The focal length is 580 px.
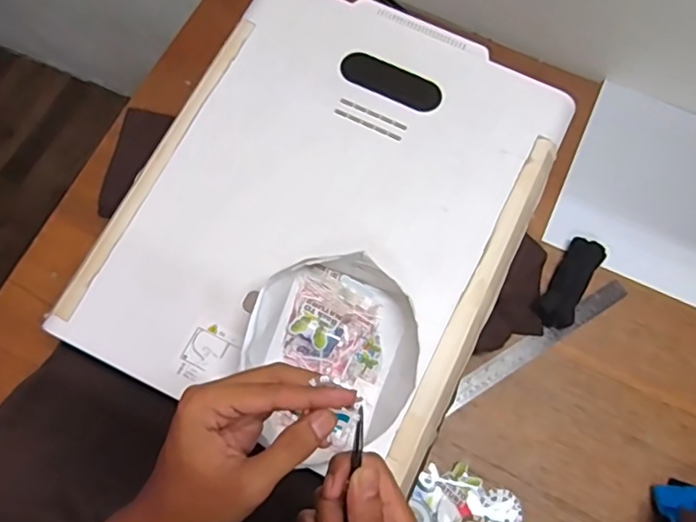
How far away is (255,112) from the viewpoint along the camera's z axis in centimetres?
66.2

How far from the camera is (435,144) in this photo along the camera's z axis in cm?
65.8

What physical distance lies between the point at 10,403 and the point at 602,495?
72.0 cm

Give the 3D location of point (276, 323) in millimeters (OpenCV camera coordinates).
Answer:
(-70, 62, 565)

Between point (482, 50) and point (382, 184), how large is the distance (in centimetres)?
21.3

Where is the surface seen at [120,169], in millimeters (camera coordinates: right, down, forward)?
(-326, -130, 825)

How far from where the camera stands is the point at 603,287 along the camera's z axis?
789mm

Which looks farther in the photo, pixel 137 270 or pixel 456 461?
pixel 456 461

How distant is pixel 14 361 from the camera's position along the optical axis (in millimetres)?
739

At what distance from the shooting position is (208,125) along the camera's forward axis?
25.75 inches

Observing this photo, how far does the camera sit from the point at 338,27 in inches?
27.82

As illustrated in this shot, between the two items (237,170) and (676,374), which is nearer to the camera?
(237,170)

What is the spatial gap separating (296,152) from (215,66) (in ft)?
0.48

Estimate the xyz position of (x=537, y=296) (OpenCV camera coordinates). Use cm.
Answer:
(25.0, 4.8, 77.2)

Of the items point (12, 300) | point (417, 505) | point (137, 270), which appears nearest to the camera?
point (137, 270)

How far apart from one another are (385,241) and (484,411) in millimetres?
272

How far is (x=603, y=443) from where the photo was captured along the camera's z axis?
2.342 ft

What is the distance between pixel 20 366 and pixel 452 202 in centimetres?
59.1

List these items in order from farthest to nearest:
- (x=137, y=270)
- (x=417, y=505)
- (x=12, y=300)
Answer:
(x=12, y=300)
(x=417, y=505)
(x=137, y=270)

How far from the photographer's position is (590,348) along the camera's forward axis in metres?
0.75

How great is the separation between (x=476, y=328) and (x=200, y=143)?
1.189 ft

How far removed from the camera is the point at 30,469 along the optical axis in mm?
646
